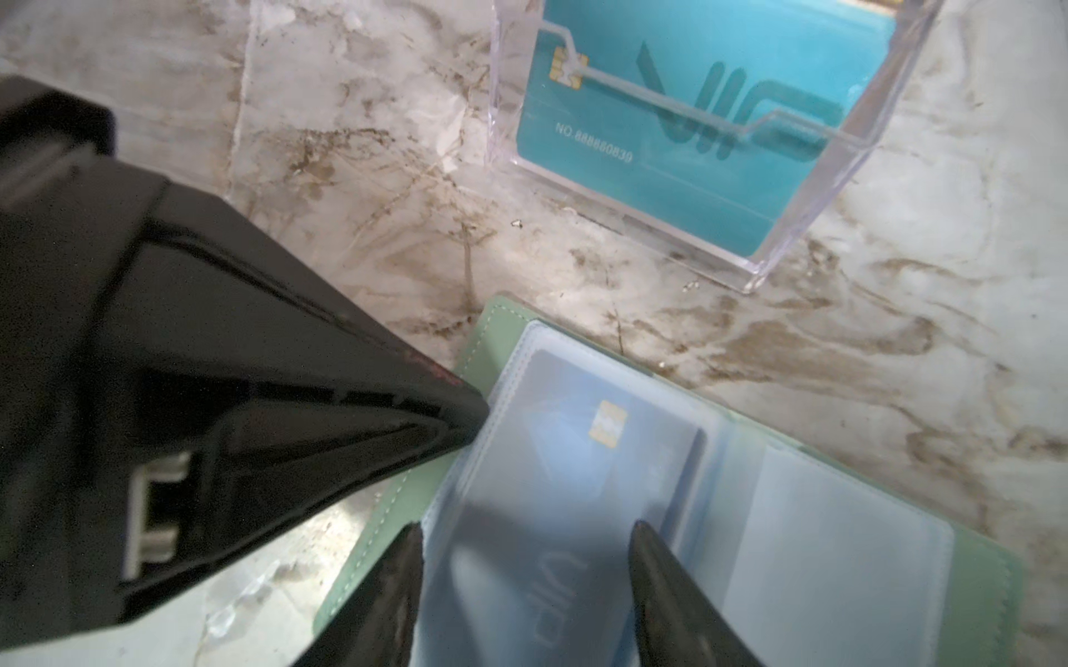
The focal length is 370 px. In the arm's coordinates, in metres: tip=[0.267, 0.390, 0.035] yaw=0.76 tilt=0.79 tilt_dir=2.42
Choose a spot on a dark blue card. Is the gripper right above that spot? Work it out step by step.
Dark blue card: pixel (577, 462)
Spot straight below the gripper: (523, 539)
Gap right in the image: about 0.015 m
Gap up in the image: about 0.019 m
Image right, in the arm's axes = (cos(yaw), sin(yaw)) = (cos(0.76), sin(0.76)) = (0.725, 0.689)
Image up, in the arm's axes = (-sin(yaw), cos(yaw)) = (-0.689, 0.725)
Move = gap right * image right + gap up * image up = 0.015 * (0.725, 0.689) + 0.019 * (-0.689, 0.725) = (-0.002, 0.024) m
New position = tip + move = (0.267, 0.390) + (-0.002, 0.024) = (0.265, 0.414) m
Length of the move = sqrt((-0.002)^2 + 0.024^2) = 0.024 m
Lined up (within 0.02 m)? 0.024 >= 0.02, so no
